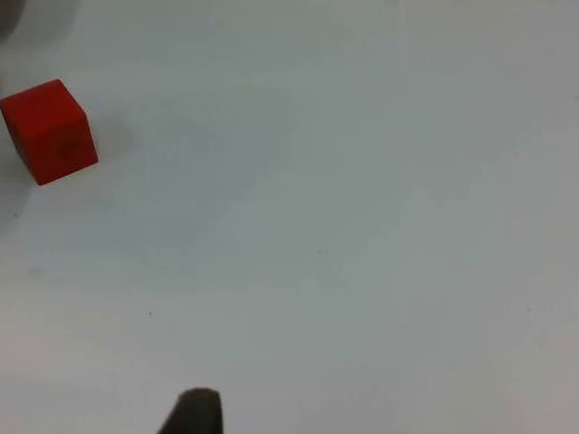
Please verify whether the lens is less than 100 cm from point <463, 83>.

yes

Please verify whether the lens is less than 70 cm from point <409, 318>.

yes

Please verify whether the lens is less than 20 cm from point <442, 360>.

no

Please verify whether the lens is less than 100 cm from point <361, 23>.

yes

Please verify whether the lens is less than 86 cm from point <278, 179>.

yes

